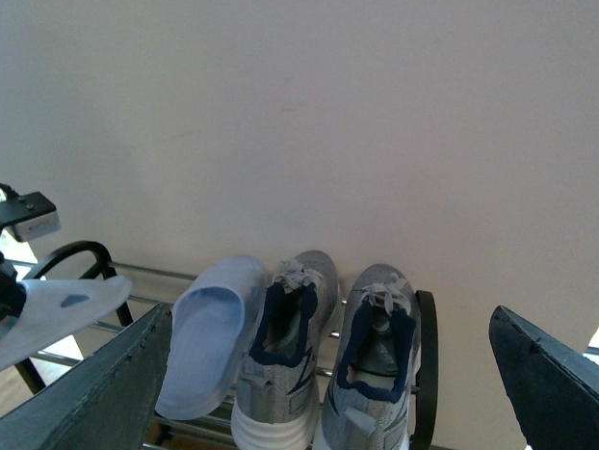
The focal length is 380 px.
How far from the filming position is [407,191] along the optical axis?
0.483 metres

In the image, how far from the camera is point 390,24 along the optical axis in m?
0.403

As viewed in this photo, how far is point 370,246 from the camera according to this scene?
0.524m

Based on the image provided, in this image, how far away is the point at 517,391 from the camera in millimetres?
86

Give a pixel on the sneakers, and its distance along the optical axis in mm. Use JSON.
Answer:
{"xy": [280, 360], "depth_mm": 331}

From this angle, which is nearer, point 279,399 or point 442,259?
point 279,399

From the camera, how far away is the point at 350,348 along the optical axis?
339 mm

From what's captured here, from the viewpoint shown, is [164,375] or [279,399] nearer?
[164,375]

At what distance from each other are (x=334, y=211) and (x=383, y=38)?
0.703 ft

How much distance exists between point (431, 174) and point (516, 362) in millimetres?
410

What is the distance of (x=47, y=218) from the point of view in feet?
1.313

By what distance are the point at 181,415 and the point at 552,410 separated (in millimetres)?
331

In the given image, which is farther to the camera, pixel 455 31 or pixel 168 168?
pixel 168 168

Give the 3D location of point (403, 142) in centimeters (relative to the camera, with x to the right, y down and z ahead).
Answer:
(12.5, -9.9, 45.9)

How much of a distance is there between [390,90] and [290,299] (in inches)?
10.19

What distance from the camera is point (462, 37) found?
39.5 centimetres

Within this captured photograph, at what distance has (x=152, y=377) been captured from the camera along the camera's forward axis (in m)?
0.086

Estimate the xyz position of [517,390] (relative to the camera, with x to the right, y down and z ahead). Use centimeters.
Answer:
(5.0, 3.8, 8.6)
